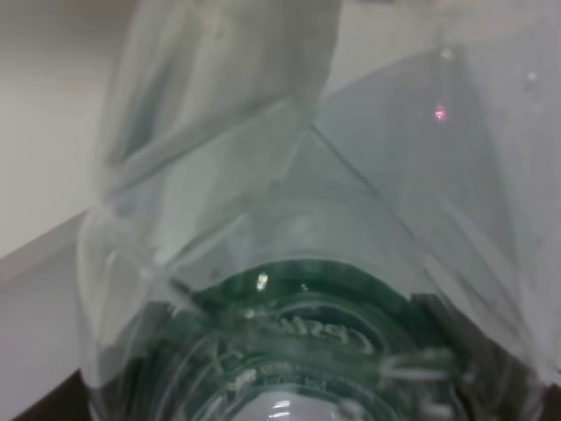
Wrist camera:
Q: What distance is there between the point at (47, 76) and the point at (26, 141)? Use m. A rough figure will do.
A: 0.03 meters
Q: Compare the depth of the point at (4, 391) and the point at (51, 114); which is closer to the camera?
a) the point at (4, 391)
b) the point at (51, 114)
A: b) the point at (51, 114)
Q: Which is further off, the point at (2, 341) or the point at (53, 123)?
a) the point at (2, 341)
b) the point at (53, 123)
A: a) the point at (2, 341)
